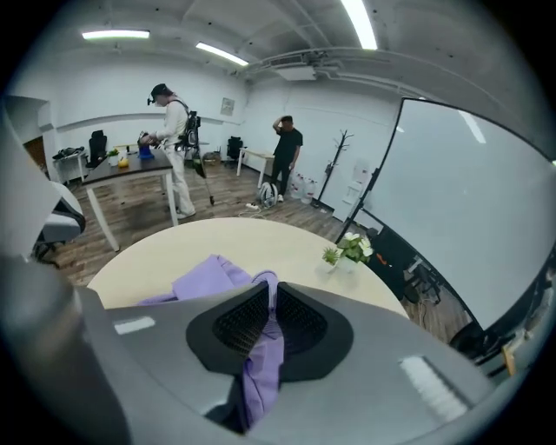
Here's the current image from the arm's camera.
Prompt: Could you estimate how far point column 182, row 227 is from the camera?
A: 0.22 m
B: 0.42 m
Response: B

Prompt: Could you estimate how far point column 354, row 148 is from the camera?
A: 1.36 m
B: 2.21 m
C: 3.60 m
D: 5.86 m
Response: B

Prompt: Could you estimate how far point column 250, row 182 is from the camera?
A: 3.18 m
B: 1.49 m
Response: A

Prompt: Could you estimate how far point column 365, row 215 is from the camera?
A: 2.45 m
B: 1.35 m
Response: A

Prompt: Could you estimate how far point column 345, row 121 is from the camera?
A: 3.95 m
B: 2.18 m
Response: B

